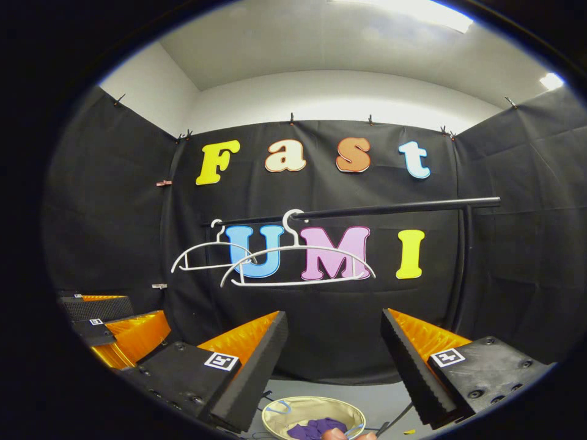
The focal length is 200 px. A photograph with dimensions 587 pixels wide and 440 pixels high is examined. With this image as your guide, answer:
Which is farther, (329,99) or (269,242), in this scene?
(329,99)

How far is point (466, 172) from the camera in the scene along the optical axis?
84.4 cm

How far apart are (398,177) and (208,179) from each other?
1.098m

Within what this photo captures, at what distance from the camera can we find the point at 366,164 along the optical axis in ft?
3.258

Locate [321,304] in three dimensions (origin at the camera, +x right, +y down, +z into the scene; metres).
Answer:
(0.128, 0.497, 0.920)

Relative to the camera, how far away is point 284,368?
35.27 inches

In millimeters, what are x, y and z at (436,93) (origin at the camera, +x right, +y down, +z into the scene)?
(1257, -1424, 1087)

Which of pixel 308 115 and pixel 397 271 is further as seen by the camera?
pixel 308 115

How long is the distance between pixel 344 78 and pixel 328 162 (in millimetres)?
1076

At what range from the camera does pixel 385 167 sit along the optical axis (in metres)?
0.977

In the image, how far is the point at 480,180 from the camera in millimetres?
726

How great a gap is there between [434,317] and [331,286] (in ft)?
2.360

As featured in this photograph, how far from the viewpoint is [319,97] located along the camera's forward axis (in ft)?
3.897

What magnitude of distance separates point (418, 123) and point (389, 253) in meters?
1.085

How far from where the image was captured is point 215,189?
1056 millimetres

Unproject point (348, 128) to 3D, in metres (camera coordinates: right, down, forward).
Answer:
(0.309, -0.642, 1.048)

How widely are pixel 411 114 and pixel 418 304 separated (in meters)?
1.499

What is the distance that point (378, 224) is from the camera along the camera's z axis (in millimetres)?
944

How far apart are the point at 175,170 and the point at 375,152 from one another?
1.249 metres

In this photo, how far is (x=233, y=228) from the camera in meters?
1.017
